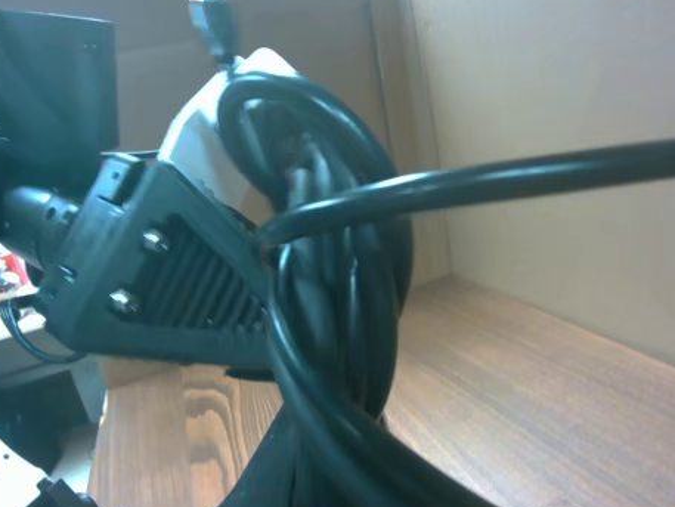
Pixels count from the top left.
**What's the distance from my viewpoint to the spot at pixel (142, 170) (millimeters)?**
155 mm.

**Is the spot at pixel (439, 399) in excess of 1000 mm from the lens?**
No.

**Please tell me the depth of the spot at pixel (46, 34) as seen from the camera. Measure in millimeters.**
194 mm.

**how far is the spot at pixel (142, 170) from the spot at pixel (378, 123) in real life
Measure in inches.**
35.6 in.

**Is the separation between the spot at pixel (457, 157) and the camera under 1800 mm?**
Yes.

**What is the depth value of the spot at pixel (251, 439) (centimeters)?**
69.6 cm.

